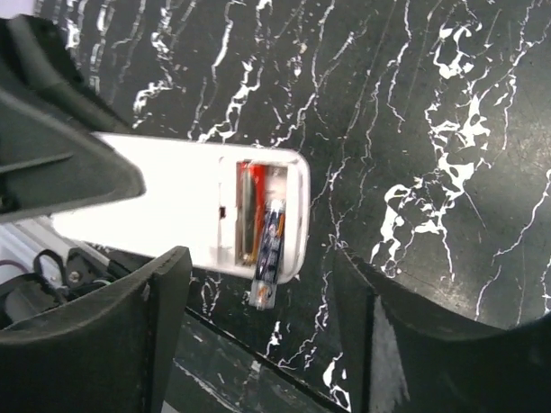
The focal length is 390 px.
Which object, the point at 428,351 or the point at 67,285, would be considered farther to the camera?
the point at 67,285

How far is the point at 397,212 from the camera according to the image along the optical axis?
33.4cm

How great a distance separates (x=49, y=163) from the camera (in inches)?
6.90

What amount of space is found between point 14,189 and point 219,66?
276 millimetres

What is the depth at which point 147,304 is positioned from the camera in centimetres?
9.8

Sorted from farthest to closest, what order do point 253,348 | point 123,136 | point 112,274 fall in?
1. point 112,274
2. point 253,348
3. point 123,136

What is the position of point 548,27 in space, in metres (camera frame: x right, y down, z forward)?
(0.197, -0.129, 0.277)

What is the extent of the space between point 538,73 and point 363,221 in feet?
0.568

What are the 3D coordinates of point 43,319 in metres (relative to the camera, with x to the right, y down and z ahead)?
(-0.047, 0.023, 0.079)

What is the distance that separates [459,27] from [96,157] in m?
0.287

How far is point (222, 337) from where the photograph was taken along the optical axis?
1.417 ft

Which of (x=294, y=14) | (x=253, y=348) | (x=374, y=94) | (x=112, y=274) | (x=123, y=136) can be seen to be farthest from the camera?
(x=112, y=274)

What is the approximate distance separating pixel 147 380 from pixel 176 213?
81 mm

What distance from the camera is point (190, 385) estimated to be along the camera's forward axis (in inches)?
17.97

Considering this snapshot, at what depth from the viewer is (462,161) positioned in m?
0.309

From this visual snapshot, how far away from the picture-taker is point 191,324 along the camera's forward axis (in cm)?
45.3

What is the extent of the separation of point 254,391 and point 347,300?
1.145ft

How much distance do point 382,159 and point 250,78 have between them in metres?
0.159

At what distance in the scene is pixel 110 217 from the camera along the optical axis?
180 millimetres

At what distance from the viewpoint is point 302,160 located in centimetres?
15.0

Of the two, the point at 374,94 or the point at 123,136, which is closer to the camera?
the point at 123,136

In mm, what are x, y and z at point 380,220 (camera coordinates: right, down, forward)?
(92, 13, 342)

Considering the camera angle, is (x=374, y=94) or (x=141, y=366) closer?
(x=141, y=366)
